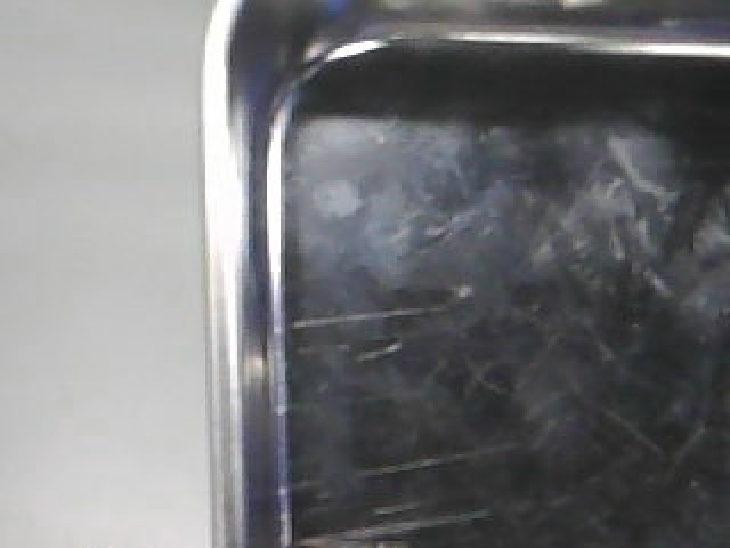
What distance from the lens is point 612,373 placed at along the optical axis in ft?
0.65

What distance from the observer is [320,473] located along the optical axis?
0.583ft

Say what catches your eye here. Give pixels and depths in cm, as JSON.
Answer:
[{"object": "silver tray", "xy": [619, 393], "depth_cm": 19.7}]

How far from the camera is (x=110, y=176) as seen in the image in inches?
55.86

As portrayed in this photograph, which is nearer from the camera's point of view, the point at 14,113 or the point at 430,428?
the point at 430,428

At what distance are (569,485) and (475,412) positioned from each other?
0.02 meters

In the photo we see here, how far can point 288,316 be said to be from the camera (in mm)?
181

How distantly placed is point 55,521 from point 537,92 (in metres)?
1.11

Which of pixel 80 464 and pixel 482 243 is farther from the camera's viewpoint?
pixel 80 464

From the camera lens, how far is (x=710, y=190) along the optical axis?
20.7cm

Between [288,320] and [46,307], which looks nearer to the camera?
[288,320]

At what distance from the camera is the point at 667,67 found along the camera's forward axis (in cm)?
21.3

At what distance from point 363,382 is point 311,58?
0.185 ft

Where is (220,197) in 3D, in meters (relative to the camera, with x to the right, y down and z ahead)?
(-0.021, -0.011, 0.165)

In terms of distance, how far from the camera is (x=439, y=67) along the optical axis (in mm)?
201

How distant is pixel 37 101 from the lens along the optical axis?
148.0 cm

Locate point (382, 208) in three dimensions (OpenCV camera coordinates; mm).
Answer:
(3, -11, 189)

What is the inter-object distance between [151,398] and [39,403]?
0.425 ft
